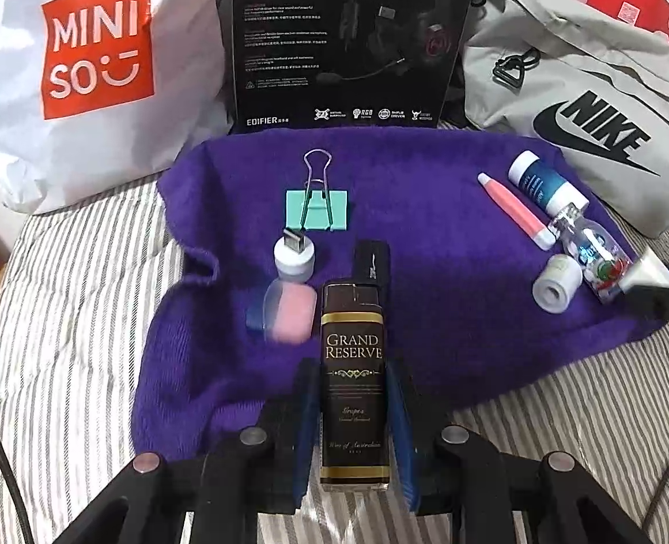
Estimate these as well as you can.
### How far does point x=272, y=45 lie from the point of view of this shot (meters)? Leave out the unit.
0.250

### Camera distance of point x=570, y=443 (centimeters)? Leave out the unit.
16.0

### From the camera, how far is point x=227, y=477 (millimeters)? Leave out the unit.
64

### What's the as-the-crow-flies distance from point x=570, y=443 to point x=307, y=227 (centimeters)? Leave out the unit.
22.1

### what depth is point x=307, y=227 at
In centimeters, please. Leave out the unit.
23.7

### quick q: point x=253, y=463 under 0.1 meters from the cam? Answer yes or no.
yes

